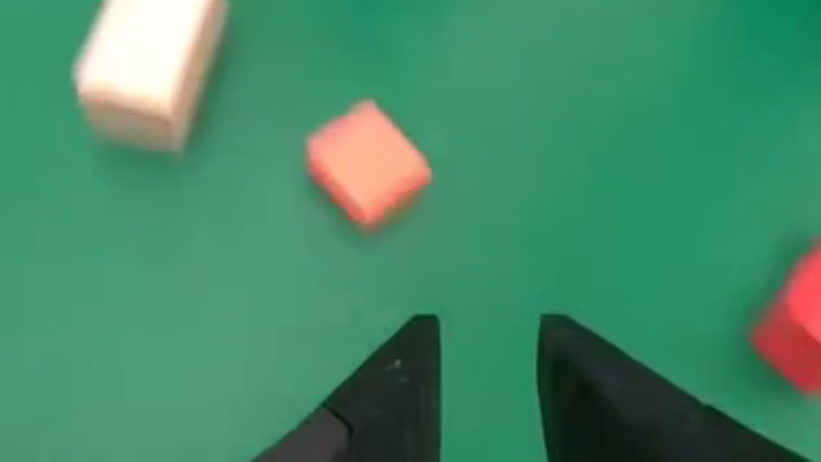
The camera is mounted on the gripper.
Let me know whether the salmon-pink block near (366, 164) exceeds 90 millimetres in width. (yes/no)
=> No
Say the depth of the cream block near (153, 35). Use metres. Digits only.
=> 0.226
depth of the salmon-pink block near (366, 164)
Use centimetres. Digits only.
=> 24.5
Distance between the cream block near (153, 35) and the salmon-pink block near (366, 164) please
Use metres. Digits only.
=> 0.080
